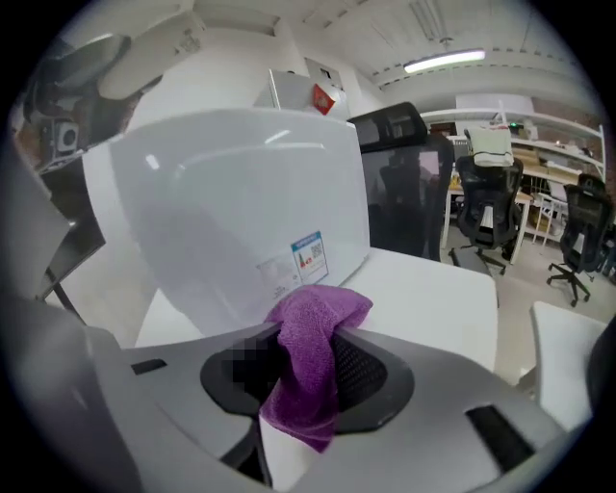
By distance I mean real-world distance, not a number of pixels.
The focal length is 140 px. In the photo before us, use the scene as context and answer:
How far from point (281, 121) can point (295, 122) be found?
0.017 metres

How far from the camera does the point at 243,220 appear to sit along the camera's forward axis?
12.0cm

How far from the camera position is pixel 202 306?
111 mm

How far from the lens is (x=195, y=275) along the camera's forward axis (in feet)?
0.337

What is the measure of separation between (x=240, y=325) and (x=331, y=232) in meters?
0.160

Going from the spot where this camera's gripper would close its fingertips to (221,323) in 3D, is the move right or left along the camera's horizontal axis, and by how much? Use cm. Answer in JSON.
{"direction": "left", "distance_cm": 8.2}

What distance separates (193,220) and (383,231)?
0.668 meters

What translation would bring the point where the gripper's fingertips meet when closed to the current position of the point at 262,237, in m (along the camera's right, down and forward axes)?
(-0.039, -0.063, 0.028)

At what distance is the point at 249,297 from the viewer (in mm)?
139

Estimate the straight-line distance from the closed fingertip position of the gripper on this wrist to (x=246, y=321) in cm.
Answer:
7.5

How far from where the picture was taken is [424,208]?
453 millimetres

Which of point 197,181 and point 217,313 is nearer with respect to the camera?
point 197,181

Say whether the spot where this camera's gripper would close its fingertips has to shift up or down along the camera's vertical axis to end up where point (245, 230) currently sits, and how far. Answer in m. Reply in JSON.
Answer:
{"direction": "up", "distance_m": 0.069}

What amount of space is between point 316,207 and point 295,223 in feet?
0.117

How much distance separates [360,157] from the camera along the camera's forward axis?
21.0cm

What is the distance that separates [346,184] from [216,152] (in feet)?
0.547

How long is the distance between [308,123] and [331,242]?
0.504ft

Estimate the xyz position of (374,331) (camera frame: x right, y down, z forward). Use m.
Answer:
(0.083, 0.106, 0.160)

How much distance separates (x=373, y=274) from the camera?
0.844 ft

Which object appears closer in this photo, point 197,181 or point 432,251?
point 197,181

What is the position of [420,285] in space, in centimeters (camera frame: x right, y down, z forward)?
(18.4, 6.2, 20.4)

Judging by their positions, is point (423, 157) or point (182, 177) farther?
point (423, 157)

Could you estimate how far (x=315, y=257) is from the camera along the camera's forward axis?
18.6 centimetres

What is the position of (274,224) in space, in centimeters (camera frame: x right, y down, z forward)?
(-3.5, -2.3, 14.0)

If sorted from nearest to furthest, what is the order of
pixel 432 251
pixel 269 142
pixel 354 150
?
pixel 269 142 → pixel 354 150 → pixel 432 251

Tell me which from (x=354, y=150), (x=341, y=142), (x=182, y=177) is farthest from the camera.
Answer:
(x=354, y=150)

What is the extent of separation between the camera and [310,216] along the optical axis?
0.549 feet
